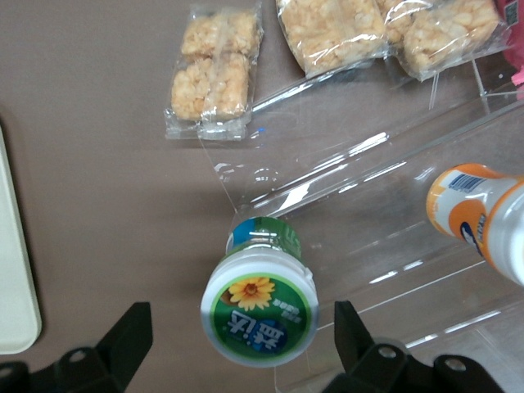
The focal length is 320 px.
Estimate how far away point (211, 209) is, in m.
0.31
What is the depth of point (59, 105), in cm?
29.6
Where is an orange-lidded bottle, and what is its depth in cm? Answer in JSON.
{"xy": [482, 216], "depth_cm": 15.6}
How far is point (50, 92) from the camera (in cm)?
29.4
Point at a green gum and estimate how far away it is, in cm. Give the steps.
Position in the image: (259, 307)
Edges: (214, 270), (317, 319)
Apparent size = sqrt((317 - 214)^2 + (319 - 270)^2) = 114 px
Real size ≈ 5.2 cm
Depth = focal length * real size / apparent size = 320 * 5.2 / 114 = 14.6 cm
